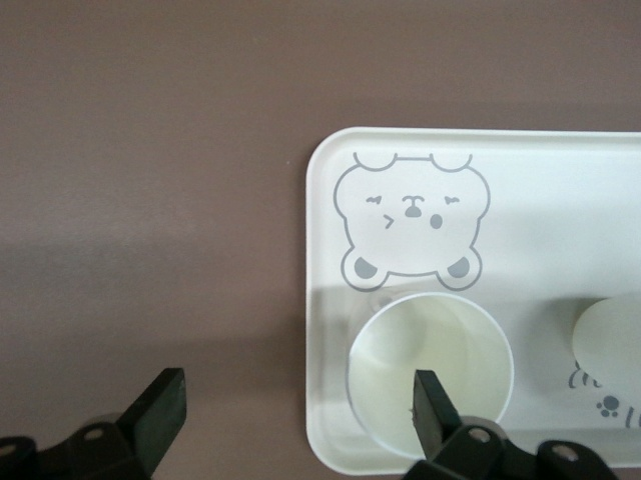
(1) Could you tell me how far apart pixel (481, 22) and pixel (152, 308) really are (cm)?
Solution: Looks like 28.5 cm.
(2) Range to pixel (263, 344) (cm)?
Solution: About 25.4 cm.
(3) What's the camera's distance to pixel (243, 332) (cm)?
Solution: Its depth is about 25.3 cm.
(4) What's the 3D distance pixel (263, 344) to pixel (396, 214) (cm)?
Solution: The distance is about 12.1 cm.
